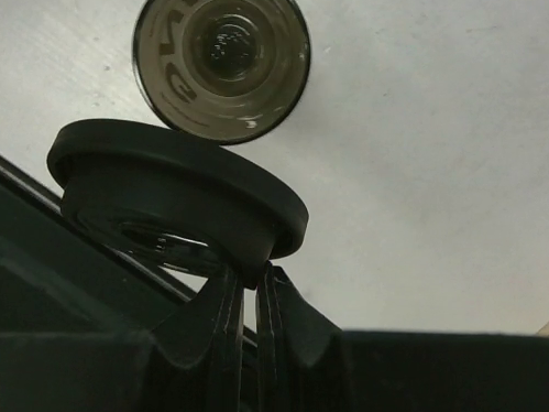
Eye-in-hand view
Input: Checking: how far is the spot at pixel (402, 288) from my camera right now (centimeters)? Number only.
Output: 38.9
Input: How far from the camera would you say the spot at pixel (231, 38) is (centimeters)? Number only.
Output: 20.8
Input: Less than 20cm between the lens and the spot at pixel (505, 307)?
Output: no
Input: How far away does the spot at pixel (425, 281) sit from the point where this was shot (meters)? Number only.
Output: 0.387
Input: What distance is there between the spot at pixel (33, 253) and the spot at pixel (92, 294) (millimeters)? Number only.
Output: 60
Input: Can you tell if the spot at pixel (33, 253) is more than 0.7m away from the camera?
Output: no
